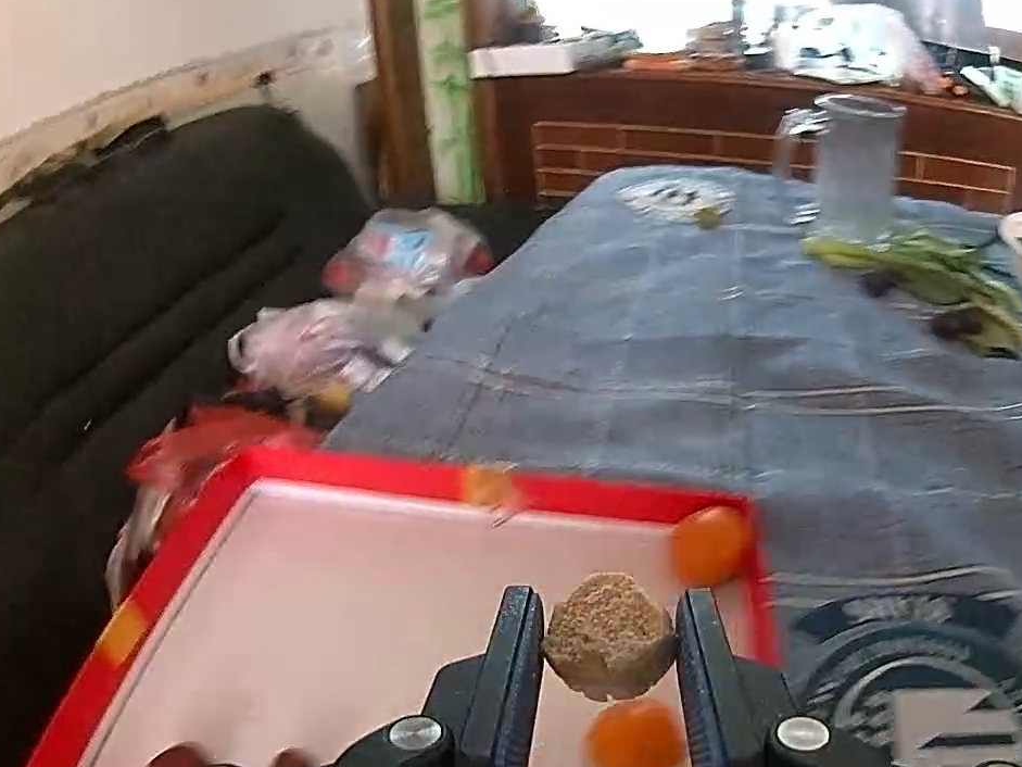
Operator: is the orange fruit at pixel 709,543 over 0.05 meters wide
Robot: Nope.
Operator: Quick one: depth of the blue cloth, in metres? Reply in plain English.
Robot: 0.454 meters.
Operator: In the actual world, the red-rimmed white tray at pixel 299,612 is how far from the blue cloth at pixel 630,348, in metres? Reply in plain English.
Robot: 0.278 meters
